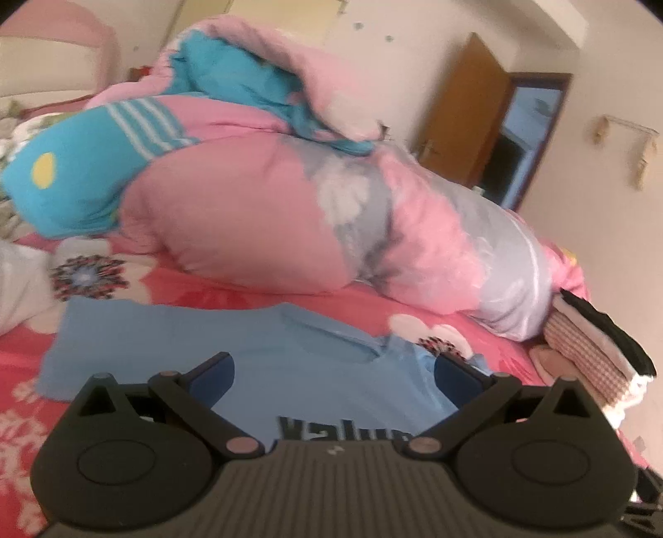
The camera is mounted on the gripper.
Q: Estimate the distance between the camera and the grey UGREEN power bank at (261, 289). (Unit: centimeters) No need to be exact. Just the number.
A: not in view
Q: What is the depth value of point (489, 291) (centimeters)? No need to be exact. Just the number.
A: 57
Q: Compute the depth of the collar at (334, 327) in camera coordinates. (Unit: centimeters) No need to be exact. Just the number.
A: 47
